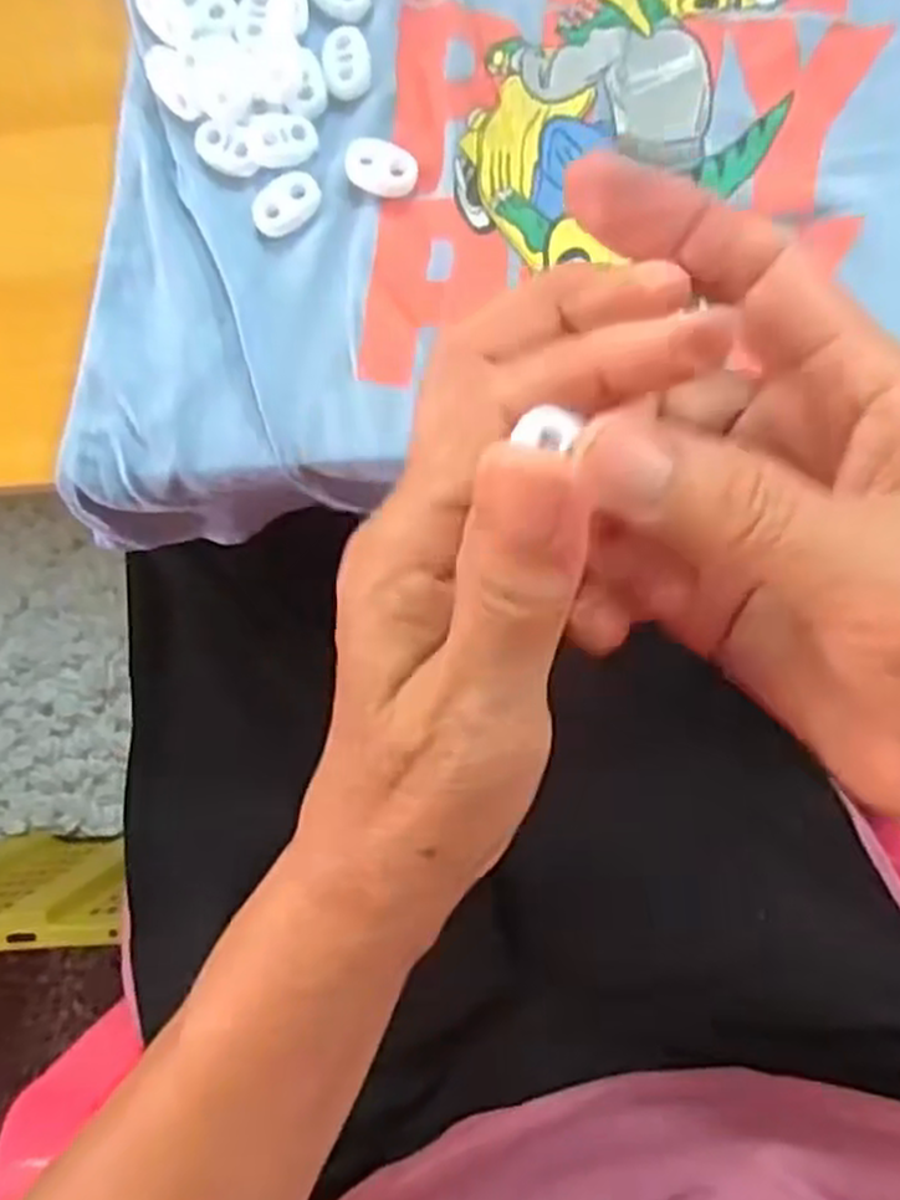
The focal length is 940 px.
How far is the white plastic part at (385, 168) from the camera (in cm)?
29.4
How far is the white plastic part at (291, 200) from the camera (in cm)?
29.7
